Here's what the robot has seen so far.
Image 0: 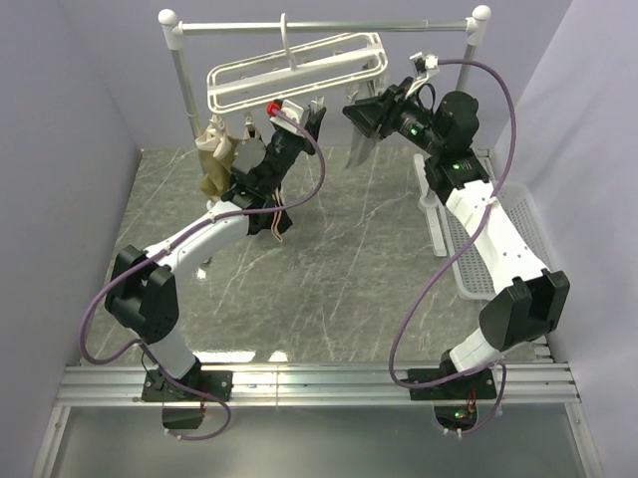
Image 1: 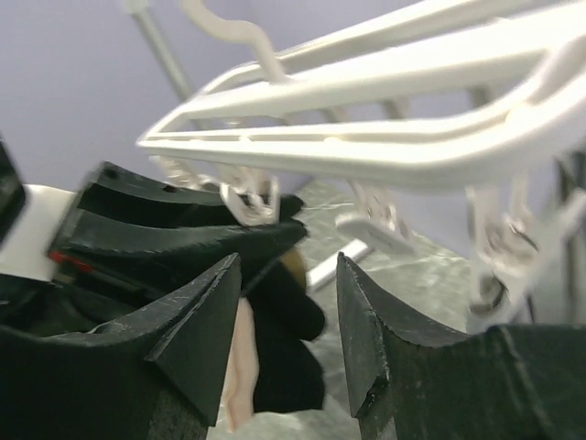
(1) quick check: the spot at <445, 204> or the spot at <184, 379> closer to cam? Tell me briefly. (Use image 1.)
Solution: Looks like the spot at <184, 379>.
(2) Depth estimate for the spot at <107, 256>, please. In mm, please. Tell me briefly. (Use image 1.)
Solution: Roughly 178 mm.
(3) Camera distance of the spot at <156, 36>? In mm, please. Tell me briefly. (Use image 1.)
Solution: That's 362 mm.
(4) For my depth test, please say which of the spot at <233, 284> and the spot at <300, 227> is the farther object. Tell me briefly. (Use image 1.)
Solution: the spot at <300, 227>
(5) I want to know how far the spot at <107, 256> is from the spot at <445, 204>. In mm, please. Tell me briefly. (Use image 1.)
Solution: 559 mm or so.
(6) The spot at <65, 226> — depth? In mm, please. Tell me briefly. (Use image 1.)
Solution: Roughly 185 mm.
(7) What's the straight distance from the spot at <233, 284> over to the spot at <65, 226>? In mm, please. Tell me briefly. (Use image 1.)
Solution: Roughly 112 mm.
